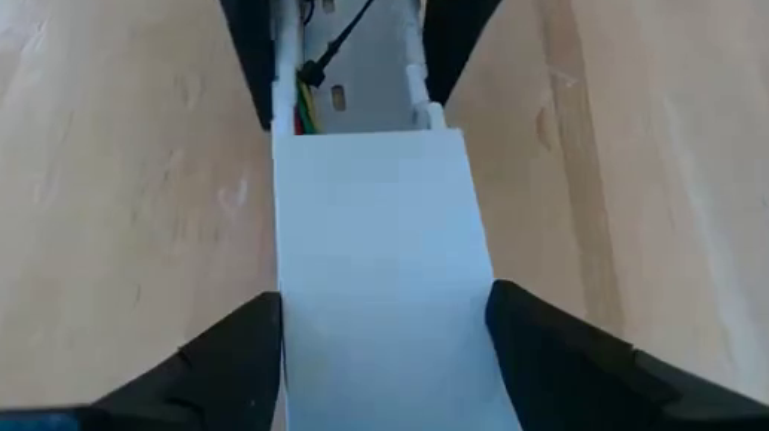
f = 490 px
Prompt: The plain white cover at (381, 281): lateral and vertical shift needed to align the TCP?
Response: left: 0.1 in, then up: 0.4 in

